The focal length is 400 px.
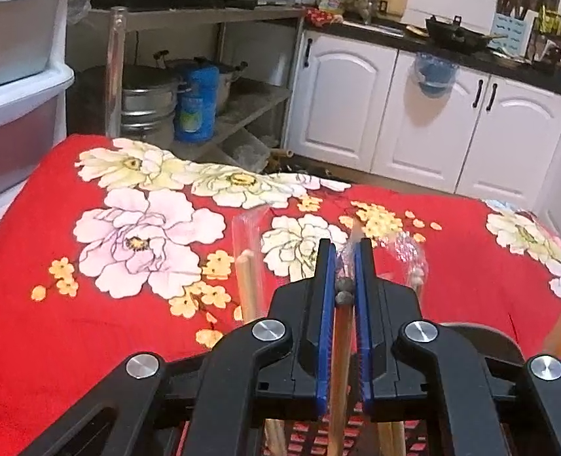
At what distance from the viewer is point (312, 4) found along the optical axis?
192.2 cm

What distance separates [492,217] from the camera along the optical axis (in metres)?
0.551

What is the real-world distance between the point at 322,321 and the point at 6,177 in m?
0.620

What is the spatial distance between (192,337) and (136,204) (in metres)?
0.186

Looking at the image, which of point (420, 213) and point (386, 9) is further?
point (386, 9)

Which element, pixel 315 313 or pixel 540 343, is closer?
pixel 315 313

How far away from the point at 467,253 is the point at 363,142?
1355mm

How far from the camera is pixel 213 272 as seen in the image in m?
0.397

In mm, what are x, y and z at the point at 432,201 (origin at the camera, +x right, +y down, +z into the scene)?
(225, -36, 572)

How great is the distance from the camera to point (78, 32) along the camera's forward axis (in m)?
0.647

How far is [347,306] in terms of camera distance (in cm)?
11.2

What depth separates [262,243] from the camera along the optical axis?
43.9 cm

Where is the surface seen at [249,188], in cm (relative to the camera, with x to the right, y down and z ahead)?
(-4.1, -5.1, 52.9)

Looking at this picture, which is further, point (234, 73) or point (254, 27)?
point (254, 27)

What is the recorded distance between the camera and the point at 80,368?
0.929 feet

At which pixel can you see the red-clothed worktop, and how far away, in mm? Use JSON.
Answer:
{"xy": [16, 316], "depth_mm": 304}

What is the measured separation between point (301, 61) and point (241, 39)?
294mm

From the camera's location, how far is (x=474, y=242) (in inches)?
19.70
